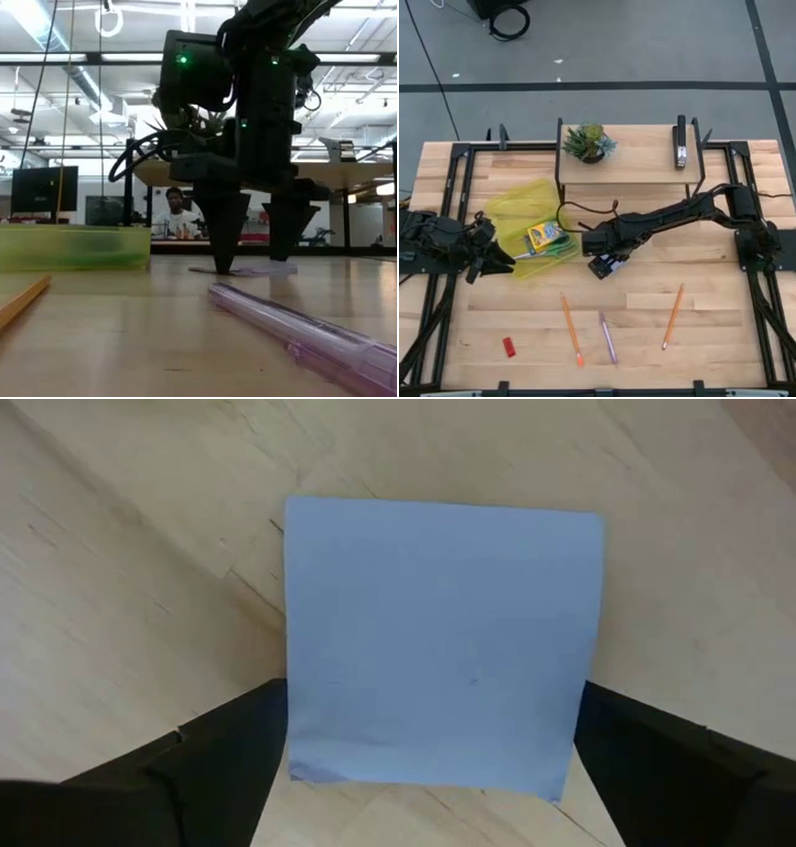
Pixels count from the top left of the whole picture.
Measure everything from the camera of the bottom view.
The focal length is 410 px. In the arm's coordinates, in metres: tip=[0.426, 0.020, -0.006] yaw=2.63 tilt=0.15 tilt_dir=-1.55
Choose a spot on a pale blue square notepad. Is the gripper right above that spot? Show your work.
Pale blue square notepad: pixel (442, 642)
Where the gripper would land: (432, 695)
Gap right in the picture ~ 0.002 m
Gap up in the picture ~ 0.016 m
Picture right, in the arm's axes = (cos(yaw), sin(yaw)) = (cos(2.63), sin(2.63)) = (-0.872, 0.490)
Picture up, in the arm's axes = (-sin(yaw), cos(yaw)) = (-0.490, -0.872)
Move = gap right * picture right + gap up * picture up = 0.002 * (-0.872, 0.490) + 0.016 * (-0.490, -0.872) = (-0.010, -0.013) m
New position = tip + move = (0.426, 0.020) + (-0.010, -0.013) = (0.416, 0.007) m
Distance to move = sqrt((-0.010)**2 + (-0.013)**2) = 0.016 m
Lined up (within 0.02 m)? 0.016 < 0.02, so yes
